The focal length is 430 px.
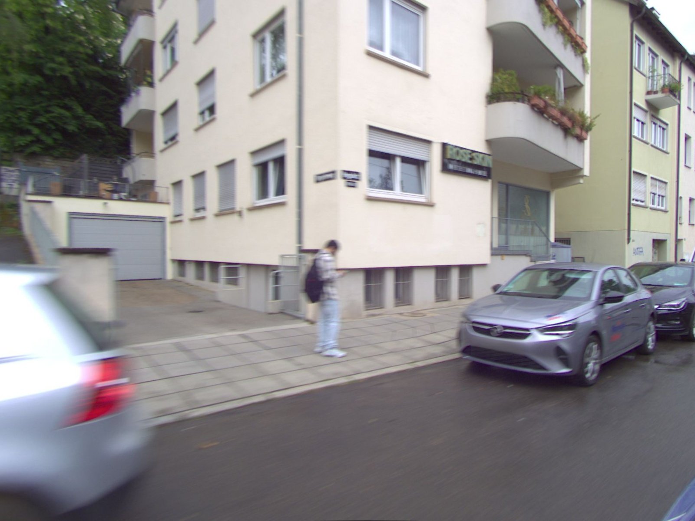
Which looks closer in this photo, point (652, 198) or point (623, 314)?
point (623, 314)

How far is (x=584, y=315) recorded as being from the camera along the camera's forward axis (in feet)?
16.4

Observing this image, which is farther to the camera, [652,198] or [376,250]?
[652,198]

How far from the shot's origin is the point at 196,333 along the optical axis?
7.45 metres

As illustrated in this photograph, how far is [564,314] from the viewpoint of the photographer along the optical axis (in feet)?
16.4

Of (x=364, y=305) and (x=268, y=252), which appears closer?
(x=364, y=305)

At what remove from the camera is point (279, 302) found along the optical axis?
9.63 metres

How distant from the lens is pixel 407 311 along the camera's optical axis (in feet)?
32.6

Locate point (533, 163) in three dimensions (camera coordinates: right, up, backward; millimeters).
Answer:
(6535, 3269, -14833)

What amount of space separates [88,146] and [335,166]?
2196 centimetres

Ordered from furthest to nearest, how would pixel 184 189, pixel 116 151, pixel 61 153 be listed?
pixel 116 151, pixel 61 153, pixel 184 189

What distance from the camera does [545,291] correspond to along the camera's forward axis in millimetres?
6944

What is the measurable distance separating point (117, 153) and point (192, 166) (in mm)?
14453

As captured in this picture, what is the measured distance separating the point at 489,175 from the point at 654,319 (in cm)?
572

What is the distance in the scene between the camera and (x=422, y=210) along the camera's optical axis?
1002cm

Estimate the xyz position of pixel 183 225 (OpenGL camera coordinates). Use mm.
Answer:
(-6058, 1229, -16265)

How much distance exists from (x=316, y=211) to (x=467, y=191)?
425 cm

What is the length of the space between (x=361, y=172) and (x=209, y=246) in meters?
7.24

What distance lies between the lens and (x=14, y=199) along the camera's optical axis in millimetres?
19505

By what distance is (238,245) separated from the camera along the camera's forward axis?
12.4m

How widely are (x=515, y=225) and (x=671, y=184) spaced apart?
12.8 m

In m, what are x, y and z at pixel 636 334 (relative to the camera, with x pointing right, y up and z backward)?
(4.25, -1.04, -6.15)

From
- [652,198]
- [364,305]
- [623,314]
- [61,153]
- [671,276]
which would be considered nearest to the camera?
[623,314]
